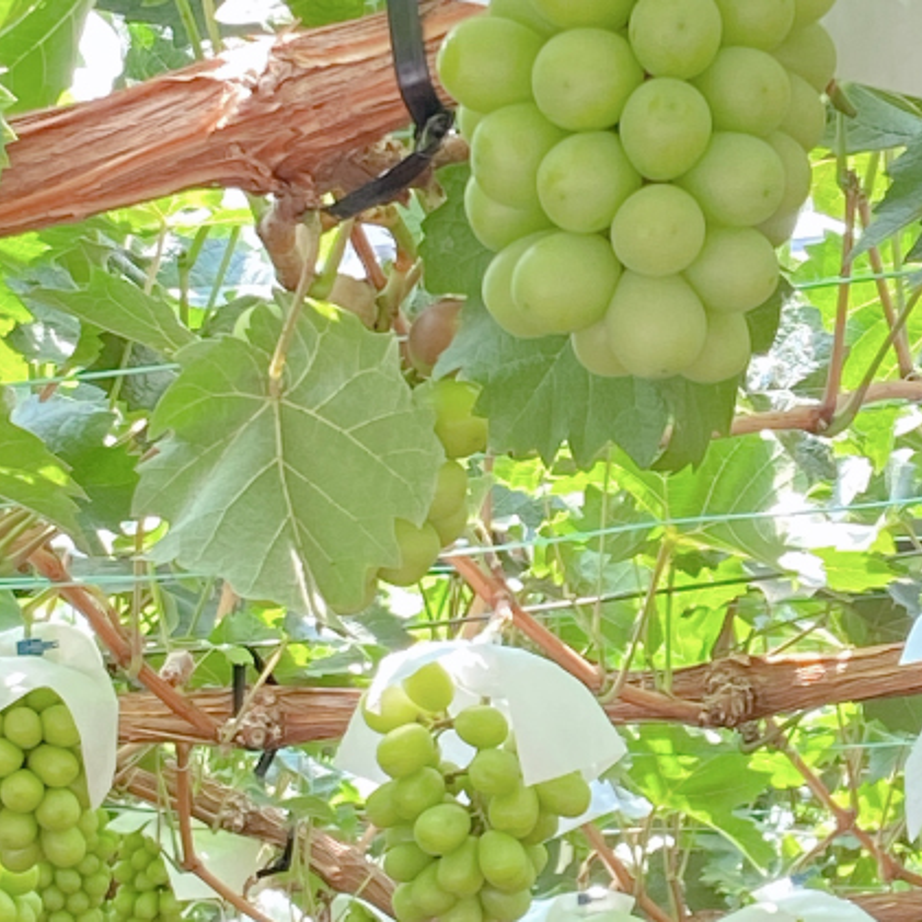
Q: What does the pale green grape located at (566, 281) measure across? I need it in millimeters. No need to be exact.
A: 29 mm
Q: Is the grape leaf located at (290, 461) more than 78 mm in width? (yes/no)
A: Yes
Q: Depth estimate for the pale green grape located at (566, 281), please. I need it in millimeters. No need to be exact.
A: 576 mm
